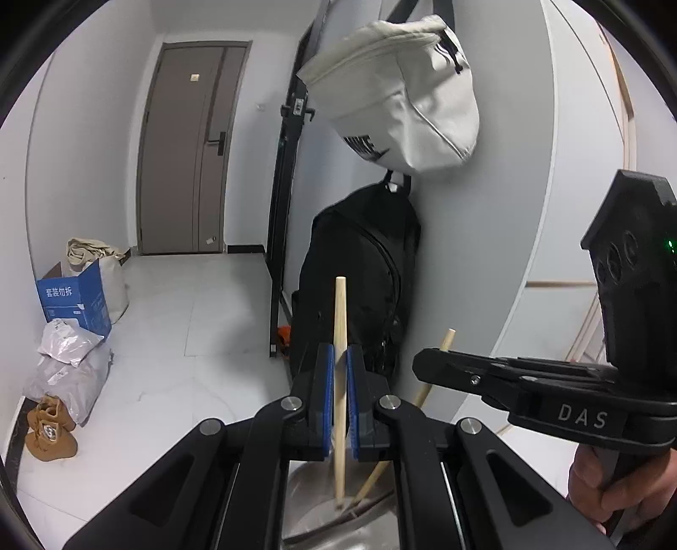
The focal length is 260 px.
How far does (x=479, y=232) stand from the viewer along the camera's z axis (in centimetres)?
31.3

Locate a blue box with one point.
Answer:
[76, 301]

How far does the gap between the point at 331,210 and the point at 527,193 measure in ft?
1.037

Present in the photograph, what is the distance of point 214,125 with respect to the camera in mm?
1680

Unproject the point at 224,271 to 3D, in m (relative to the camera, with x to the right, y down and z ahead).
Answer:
(-0.853, -0.134, 1.838)

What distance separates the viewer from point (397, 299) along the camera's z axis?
37.4 cm

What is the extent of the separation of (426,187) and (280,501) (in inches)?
17.73

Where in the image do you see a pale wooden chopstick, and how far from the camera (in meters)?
[339,313], 0.136 meters

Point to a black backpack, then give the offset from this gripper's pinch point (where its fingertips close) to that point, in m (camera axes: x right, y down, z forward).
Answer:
(360, 275), offset (0.032, -0.054, 0.235)

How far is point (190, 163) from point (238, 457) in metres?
2.350

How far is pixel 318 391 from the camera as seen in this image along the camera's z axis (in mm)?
84

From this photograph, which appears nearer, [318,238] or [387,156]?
[387,156]

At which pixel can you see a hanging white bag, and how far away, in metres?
[402,97], 0.232 metres

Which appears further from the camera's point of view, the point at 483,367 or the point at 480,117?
the point at 480,117

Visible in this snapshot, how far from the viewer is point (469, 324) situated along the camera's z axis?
13.28 inches

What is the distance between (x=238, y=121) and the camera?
1740 mm

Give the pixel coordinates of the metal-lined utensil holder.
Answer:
[315, 518]

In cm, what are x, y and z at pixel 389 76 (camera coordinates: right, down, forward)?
(5.5, -22.9, 20.8)

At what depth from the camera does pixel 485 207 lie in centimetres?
29.9

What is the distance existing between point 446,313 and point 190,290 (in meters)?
1.574

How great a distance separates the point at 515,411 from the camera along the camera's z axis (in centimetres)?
7.3

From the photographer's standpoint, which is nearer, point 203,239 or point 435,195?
point 435,195
